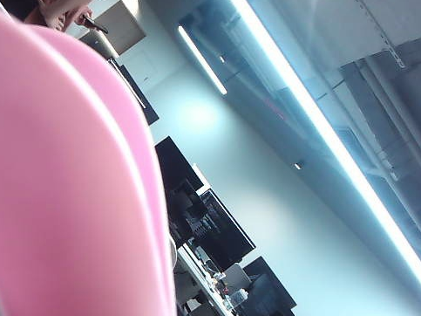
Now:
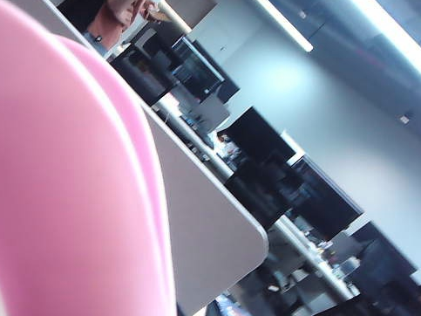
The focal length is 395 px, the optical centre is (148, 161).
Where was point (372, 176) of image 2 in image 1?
[266, 215]
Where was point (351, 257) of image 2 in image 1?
[241, 289]
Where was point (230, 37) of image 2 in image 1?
[155, 68]
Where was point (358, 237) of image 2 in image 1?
[249, 271]
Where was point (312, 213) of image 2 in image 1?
[211, 244]
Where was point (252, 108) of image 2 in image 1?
[168, 138]
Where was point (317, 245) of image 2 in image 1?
[212, 276]
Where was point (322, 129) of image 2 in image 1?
[227, 167]
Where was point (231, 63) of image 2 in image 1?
[153, 93]
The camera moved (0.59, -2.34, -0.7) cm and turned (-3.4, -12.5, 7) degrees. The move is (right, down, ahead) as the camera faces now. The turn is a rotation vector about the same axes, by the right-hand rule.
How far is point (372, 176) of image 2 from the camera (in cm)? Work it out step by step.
Match in image 1: (266, 215)
Lens distortion: small
With the camera's turn undone = (266, 215) rotated by (3.4, 12.5, -7) degrees = (372, 174)
Shift in y = 174 - 176 = -2 px, too small to triangulate
Estimated depth: about 424.3 cm
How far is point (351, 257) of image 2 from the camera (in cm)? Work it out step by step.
Match in image 1: (241, 289)
Lens distortion: small
With the camera's turn undone = (241, 289) rotated by (3.4, 12.5, -7) degrees = (351, 255)
Shift in y = 255 - 257 = -2 px, too small to triangulate
Estimated depth: about 337.7 cm
